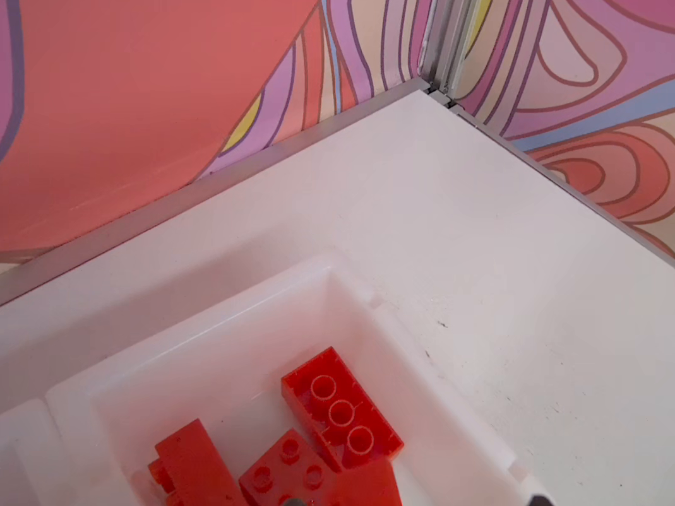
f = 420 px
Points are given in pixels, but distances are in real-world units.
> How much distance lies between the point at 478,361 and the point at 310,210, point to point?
About 0.165 m.
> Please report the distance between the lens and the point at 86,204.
About 0.322 m.
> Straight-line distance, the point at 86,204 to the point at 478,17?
About 0.407 m.
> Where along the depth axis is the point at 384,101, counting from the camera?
About 0.466 m.
